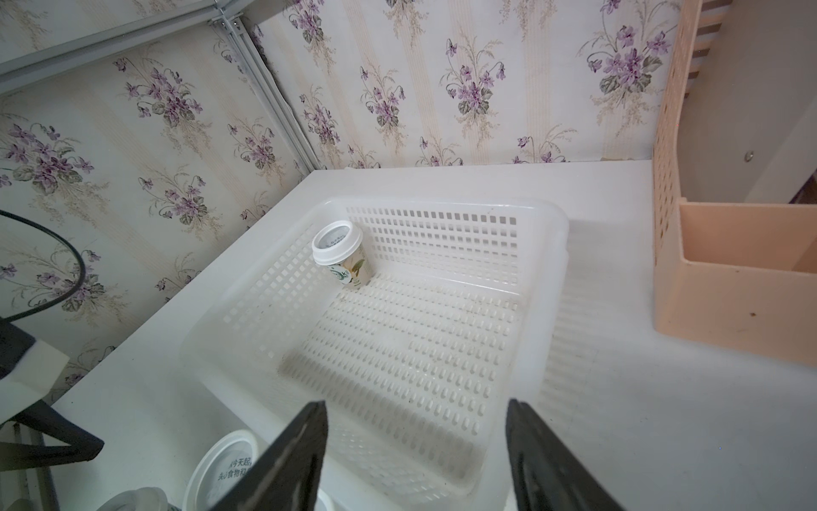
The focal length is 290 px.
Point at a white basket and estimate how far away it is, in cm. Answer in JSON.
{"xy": [418, 350], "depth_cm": 33.0}
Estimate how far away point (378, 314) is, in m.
0.39
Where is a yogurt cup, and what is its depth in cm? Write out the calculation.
Pixel: (338, 252)
Edges: (315, 262), (364, 250)
Apparent span = √((364 − 315)² + (262 − 250)²) = 50 px
Real span ≈ 6.8 cm
Depth = focal length × real span ÷ apparent span = 290 × 6.8 ÷ 50 = 39.4 cm
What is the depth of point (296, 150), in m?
0.84
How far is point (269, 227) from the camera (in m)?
0.69
